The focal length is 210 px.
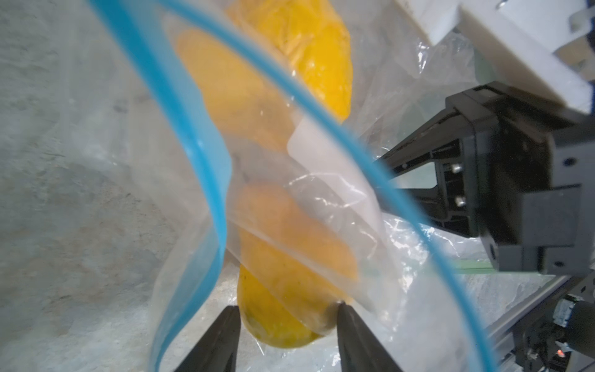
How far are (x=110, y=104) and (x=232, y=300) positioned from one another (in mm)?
131

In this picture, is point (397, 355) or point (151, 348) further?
point (397, 355)

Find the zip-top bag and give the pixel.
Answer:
(209,180)

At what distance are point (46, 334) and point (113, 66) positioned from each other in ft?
0.454

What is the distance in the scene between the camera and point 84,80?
108mm

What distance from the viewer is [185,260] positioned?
0.130m

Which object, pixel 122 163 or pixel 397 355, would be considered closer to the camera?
pixel 122 163

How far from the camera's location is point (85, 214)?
11.2 centimetres

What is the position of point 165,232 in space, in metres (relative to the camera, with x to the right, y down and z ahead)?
(-0.074, 0.021, 0.125)

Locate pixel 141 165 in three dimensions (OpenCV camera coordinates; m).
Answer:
(-0.084, -0.016, 0.119)

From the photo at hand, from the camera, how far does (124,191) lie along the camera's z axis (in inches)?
4.60

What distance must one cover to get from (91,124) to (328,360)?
0.222m

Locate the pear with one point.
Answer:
(290,266)

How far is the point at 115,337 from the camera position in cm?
12.0

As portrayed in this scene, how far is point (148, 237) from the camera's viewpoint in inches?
4.82

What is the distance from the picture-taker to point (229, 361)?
0.262 ft

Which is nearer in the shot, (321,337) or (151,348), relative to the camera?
(321,337)

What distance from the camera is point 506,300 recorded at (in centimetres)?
25.6

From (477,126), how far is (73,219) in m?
0.208
